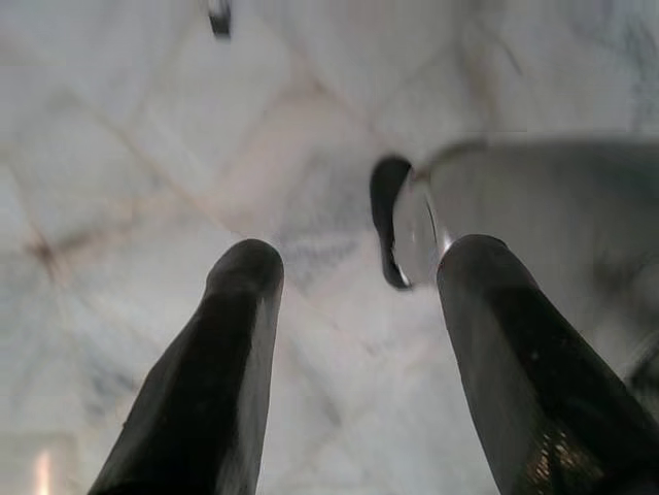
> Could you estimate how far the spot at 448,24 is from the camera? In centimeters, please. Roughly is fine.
54 cm
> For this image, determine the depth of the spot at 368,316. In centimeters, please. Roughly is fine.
62 cm
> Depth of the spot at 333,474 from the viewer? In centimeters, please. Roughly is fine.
67 cm
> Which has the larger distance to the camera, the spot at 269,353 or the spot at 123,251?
the spot at 123,251
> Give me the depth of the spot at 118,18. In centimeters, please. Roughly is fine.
54 cm
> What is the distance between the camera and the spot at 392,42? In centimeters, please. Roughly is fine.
55 cm
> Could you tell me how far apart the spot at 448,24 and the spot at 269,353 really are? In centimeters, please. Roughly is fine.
58 cm
